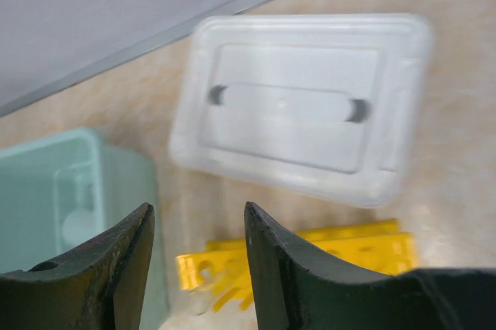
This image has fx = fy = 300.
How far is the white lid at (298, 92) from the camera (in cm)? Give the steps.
Real size ≈ 29.4 cm
Opposite edges: (187, 70), (414, 116)
Size in the image = sqrt((414 - 187)^2 + (116 - 70)^2) = 232 px
Depth = focal length * real size / size in the image = 300 * 29.4 / 232 = 38.0 cm
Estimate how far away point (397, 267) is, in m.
0.249
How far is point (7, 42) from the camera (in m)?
0.460
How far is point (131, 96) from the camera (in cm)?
49.1
